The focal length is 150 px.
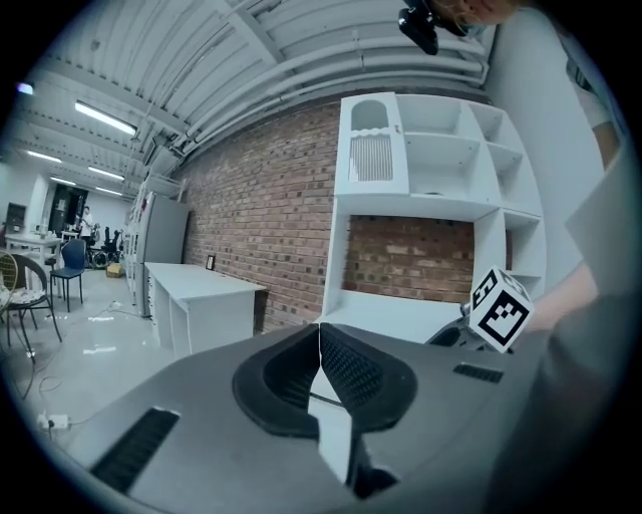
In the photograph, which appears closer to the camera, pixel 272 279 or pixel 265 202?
pixel 272 279

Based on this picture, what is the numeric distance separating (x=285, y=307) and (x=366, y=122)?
122.0cm

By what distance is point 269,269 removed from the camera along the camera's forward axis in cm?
110.9

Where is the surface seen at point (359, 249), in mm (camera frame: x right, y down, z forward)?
(232, -24, 877)

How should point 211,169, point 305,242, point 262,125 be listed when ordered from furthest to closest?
point 211,169
point 262,125
point 305,242

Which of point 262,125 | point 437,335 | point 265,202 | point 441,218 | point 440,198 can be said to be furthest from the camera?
point 262,125

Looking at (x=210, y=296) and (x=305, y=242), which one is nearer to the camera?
(x=210, y=296)

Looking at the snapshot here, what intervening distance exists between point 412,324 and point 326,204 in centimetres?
85.1

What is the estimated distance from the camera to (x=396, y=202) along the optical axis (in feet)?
1.945

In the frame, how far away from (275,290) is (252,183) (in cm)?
100.2

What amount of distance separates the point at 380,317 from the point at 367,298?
12.6 centimetres

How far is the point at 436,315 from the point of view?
61.8 cm

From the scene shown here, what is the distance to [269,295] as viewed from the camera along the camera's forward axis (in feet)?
3.575

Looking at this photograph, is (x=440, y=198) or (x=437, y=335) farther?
(x=440, y=198)

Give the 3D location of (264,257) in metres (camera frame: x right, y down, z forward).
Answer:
(-0.435, 0.031, 1.136)

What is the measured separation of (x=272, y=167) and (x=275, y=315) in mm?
1240

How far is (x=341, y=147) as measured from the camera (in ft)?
2.043

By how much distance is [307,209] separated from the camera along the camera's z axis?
3.392 feet

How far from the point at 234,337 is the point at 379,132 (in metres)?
1.396

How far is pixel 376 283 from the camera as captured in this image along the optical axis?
82.5cm

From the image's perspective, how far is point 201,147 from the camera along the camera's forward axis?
1952mm

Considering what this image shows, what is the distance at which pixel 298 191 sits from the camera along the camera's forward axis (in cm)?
107.5

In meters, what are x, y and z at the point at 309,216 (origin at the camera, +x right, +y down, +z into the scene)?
(-0.075, -0.256, 1.024)
